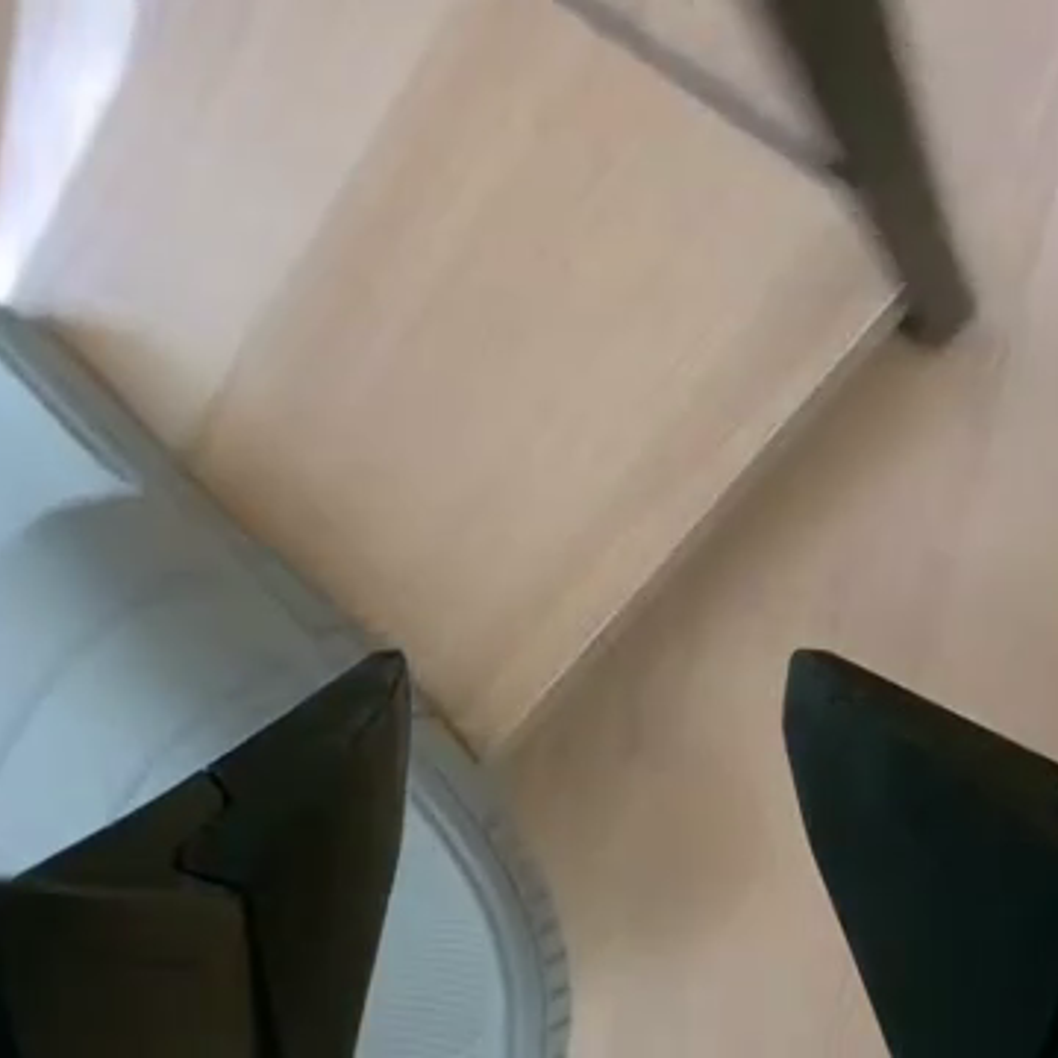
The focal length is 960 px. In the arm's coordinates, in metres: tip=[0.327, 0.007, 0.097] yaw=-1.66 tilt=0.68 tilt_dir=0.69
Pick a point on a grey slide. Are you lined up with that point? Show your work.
Grey slide: pixel (72, 648)
Spot straight below the gripper: (790, 680)
Gap right in the image ≈ -0.104 m
Gap up in the image ≈ 0.008 m
Image right, in the arm's axes = (cos(yaw), sin(yaw)) = (cos(-1.66), sin(-1.66)) = (-0.089, -0.996)
Image up, in the arm's axes = (-sin(yaw), cos(yaw)) = (0.996, -0.089)
Move = gap right · image right + gap up · image up = -0.104 · (-0.089, -0.996) + 0.008 · (0.996, -0.089) = (0.017, 0.103) m
Goal = tip + move = (0.327, 0.007) + (0.017, 0.103) = (0.344, 0.110) m
Length of the move = √(0.017² + 0.103²) = 0.104 m
Lined up (within 0.02 m)? 0.104 ≥ 0.02, so no
